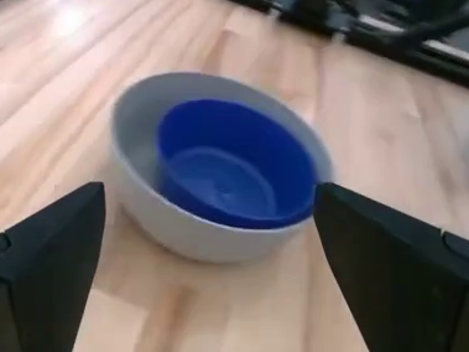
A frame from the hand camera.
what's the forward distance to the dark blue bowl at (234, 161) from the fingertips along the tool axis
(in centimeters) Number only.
21.6
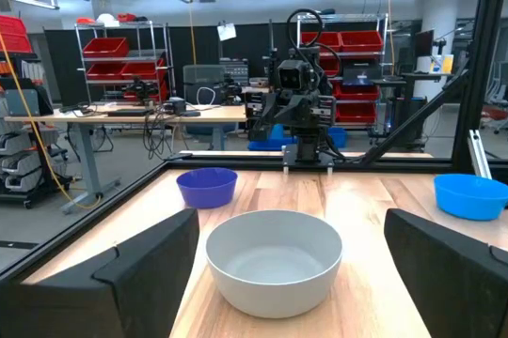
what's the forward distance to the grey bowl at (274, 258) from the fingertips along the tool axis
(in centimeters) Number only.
24.7
